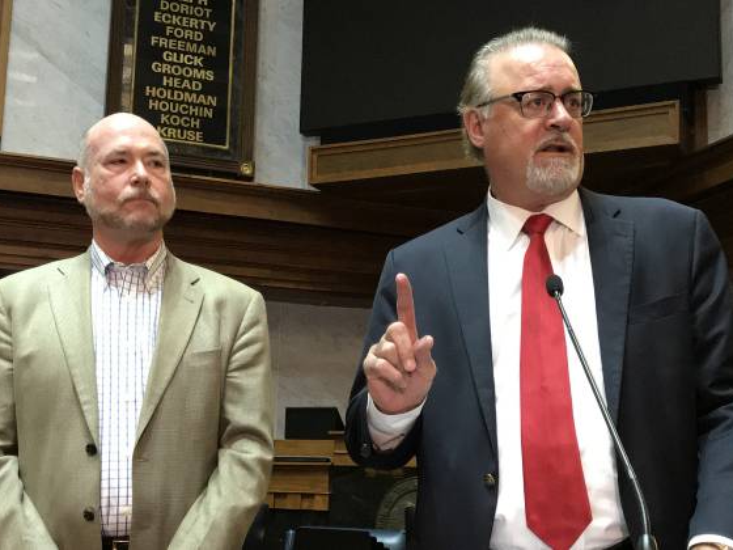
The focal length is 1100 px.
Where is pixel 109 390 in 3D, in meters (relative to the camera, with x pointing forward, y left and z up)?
(2.62, 0.61, -0.27)

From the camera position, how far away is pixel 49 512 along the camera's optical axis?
2488 mm

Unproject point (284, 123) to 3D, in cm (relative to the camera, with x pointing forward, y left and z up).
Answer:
(716, 53, 98)

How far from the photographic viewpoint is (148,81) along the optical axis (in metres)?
6.85

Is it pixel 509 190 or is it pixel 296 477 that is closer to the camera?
pixel 509 190

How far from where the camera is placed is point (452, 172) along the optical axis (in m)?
6.56

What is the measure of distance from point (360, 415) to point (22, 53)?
524 centimetres

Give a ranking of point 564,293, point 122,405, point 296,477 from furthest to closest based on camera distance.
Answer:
point 296,477, point 122,405, point 564,293

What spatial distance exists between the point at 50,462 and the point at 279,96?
493 cm

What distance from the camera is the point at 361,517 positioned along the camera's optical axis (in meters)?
6.00

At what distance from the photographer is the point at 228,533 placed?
8.29 feet

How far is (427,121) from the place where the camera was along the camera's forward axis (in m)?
6.75

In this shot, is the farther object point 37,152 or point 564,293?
point 37,152

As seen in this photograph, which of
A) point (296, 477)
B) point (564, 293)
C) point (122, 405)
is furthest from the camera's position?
point (296, 477)

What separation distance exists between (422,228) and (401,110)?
91 centimetres

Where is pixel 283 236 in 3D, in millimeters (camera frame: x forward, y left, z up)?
(7119, 534, 248)

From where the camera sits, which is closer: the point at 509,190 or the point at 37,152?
the point at 509,190

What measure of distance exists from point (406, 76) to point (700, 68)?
5.82 feet

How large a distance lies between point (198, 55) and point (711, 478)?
5762 millimetres

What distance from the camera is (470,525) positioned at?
1873 millimetres

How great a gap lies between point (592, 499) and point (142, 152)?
1.56 m

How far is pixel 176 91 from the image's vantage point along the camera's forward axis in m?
6.93

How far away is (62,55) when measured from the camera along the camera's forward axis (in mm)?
6709
